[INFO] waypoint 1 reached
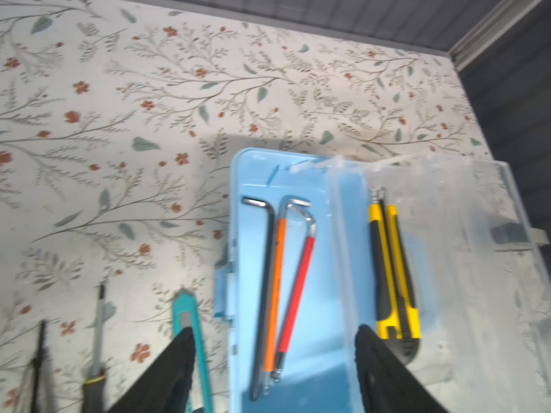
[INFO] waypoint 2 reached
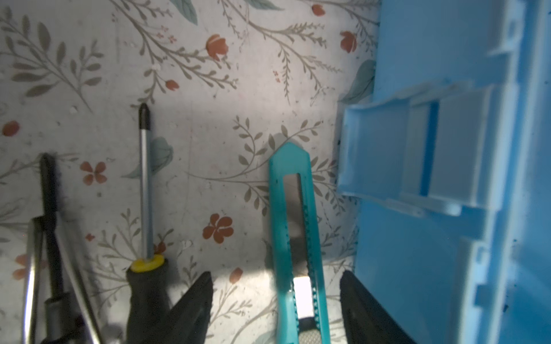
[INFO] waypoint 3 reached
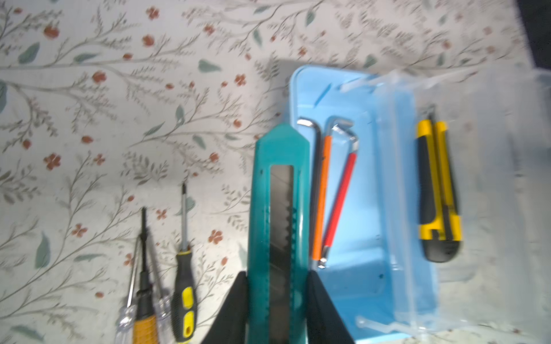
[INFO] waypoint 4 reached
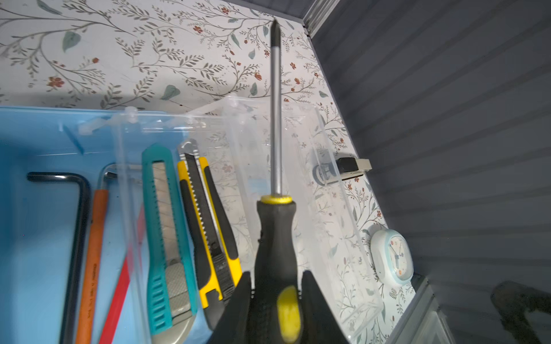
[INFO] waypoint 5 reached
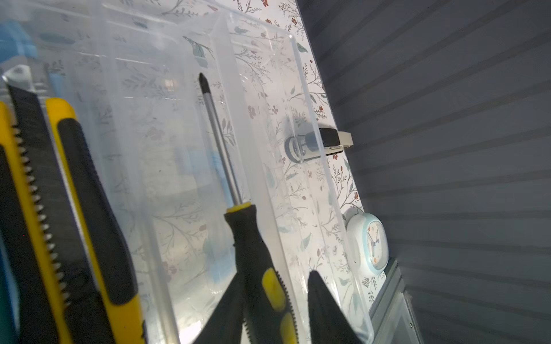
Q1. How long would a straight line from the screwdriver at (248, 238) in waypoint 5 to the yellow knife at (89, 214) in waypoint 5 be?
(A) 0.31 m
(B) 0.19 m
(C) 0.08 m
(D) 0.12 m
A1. C

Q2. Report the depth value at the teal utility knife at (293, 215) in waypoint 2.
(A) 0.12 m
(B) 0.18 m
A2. A

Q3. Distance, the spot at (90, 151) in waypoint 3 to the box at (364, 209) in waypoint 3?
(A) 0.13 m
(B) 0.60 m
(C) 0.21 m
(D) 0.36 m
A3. D

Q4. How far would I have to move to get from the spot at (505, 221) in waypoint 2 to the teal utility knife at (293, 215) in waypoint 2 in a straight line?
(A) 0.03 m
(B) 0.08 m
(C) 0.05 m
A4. B

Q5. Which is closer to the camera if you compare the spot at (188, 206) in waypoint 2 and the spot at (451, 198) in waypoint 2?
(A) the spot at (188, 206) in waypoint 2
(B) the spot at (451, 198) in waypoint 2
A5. B

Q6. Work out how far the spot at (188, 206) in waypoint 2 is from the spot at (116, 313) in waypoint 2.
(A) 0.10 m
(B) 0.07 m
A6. B

